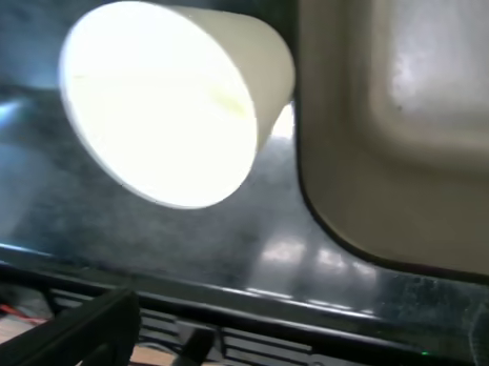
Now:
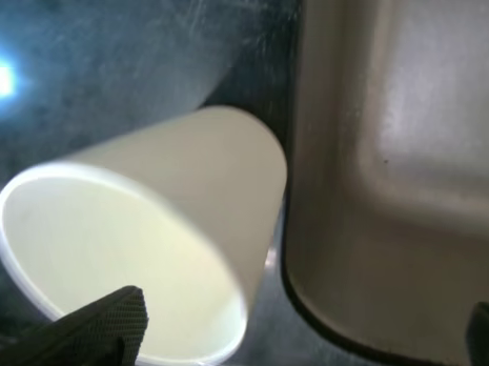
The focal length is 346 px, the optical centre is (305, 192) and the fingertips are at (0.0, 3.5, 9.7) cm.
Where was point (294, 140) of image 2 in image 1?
[301, 56]
